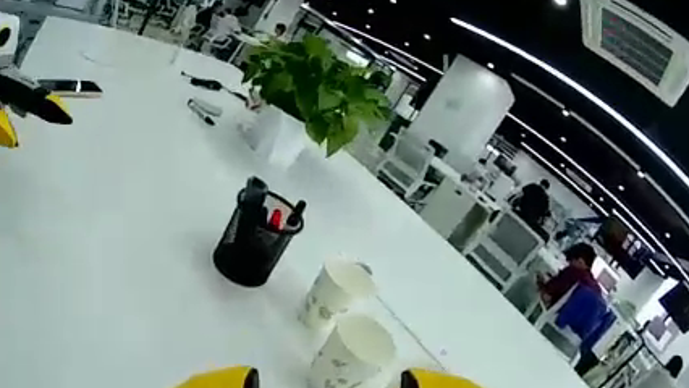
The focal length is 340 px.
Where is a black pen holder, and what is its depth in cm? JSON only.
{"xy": [251, 248], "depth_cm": 50.9}
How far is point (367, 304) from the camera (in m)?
0.726
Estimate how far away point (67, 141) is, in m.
0.593
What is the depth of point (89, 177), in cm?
54.8
